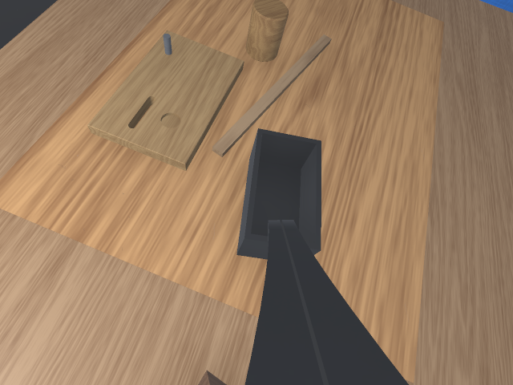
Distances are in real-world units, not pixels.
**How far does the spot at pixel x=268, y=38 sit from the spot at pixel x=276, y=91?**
0.054 m

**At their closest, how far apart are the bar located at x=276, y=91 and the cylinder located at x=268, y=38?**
0.023 m

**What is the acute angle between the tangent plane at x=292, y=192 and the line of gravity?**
90°

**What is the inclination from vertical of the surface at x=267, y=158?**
1°

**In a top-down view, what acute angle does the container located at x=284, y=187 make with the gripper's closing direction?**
84°

